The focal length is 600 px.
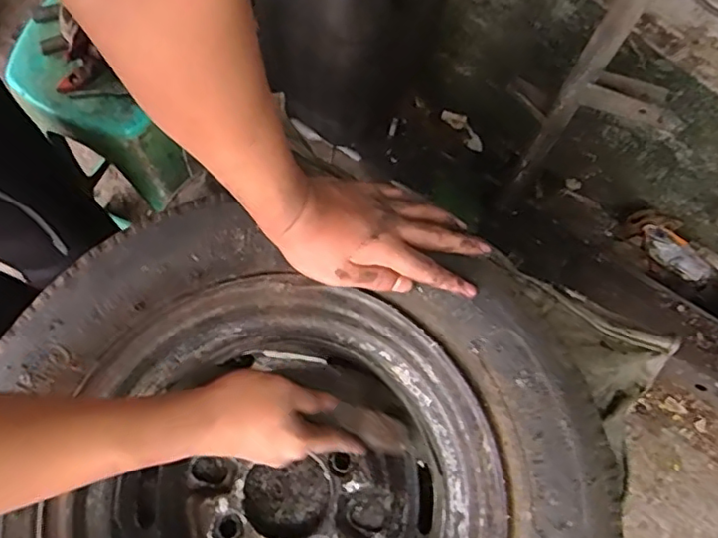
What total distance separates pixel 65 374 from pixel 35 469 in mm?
123

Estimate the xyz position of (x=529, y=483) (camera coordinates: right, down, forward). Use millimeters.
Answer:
(121, 152, 429)

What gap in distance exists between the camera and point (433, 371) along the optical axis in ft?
1.541

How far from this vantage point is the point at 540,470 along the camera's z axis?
0.430 metres

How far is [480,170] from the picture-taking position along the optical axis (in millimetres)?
1202

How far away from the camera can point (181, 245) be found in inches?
18.70

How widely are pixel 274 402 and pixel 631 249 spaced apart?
2.922 feet

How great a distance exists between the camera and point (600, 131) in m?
1.069

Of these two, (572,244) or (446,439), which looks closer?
(446,439)

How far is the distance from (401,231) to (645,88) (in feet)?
1.636

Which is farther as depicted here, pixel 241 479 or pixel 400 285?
pixel 241 479

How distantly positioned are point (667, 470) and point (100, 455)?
995 mm

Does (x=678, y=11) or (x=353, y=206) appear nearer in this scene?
(x=353, y=206)

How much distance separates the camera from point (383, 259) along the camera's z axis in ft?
1.456

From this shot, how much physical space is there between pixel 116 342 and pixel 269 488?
0.630 ft

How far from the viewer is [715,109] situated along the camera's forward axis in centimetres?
90.6

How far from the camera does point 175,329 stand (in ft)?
1.554

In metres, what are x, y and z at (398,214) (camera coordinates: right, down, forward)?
(0.030, -0.042, 0.464)

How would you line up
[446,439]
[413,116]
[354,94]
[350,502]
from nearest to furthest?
[446,439] → [350,502] → [354,94] → [413,116]

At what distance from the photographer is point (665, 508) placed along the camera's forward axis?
3.385ft

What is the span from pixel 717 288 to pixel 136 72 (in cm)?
109.4

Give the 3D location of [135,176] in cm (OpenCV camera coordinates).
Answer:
(-31.4, -13.0, 82.9)

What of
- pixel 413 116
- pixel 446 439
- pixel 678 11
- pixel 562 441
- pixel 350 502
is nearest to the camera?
pixel 562 441
